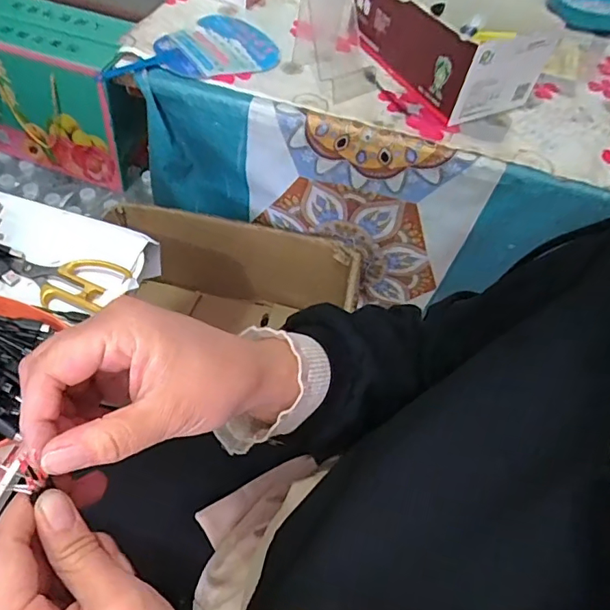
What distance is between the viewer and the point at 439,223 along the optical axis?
74.4cm

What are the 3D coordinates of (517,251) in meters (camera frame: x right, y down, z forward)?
(0.274, -0.063, 0.745)

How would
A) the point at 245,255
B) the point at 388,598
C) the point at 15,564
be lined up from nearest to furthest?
the point at 15,564, the point at 388,598, the point at 245,255

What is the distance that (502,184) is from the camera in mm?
678

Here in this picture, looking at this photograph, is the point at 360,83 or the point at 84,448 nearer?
the point at 84,448

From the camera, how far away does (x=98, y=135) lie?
2.935 feet

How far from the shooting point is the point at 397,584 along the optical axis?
235mm

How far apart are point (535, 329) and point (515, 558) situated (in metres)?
0.107

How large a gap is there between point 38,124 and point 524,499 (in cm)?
99.9

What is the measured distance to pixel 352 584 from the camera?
245mm

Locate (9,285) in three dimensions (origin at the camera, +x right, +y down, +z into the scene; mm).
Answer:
(-300, -19, 474)

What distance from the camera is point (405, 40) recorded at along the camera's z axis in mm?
711

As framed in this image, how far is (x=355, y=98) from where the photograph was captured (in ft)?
2.310

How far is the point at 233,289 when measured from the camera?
0.925 metres

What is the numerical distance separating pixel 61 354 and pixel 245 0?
770mm

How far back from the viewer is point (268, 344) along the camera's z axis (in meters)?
0.287

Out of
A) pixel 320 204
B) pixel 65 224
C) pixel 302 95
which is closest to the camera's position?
pixel 65 224

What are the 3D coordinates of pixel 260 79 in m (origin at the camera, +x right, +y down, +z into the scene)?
(-0.068, -0.293, 0.713)

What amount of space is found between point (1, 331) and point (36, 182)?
0.691 metres

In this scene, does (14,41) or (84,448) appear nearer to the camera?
(84,448)

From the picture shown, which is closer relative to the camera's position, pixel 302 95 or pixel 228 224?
pixel 302 95

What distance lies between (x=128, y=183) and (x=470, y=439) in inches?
35.79
